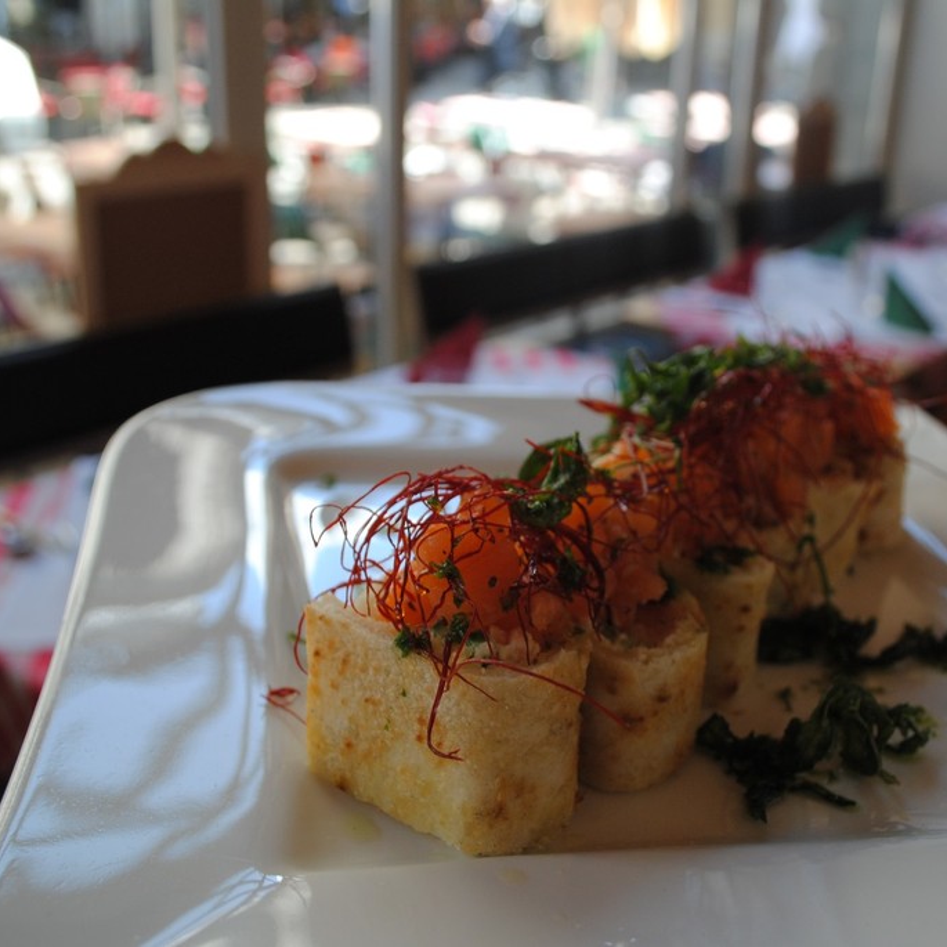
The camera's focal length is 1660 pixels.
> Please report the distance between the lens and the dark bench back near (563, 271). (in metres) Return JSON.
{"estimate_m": 4.22}
